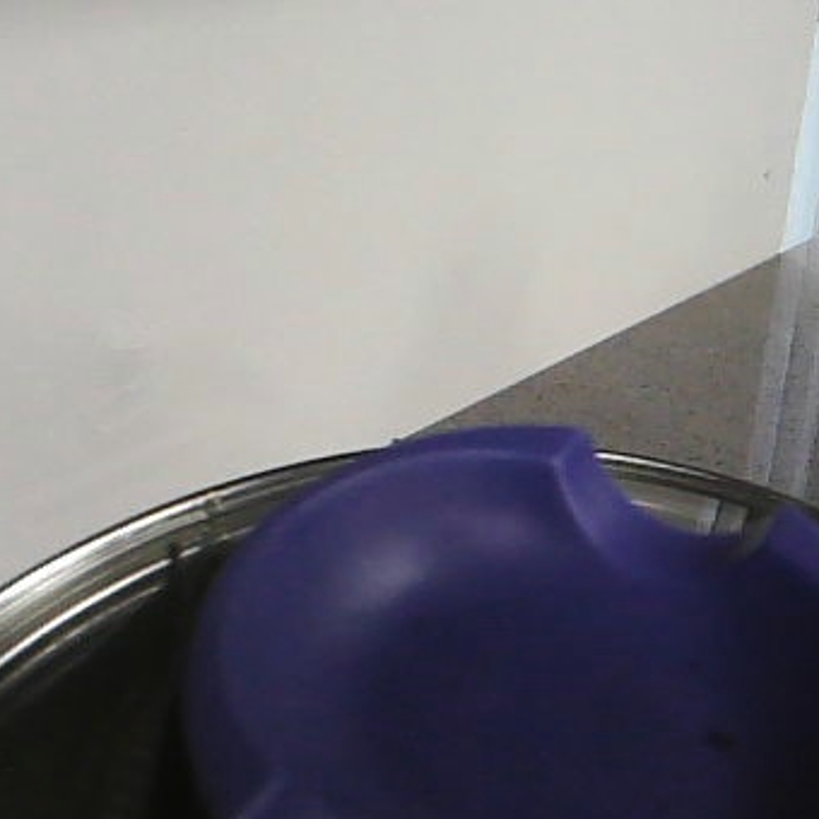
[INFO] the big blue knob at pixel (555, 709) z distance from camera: 0.090 m.
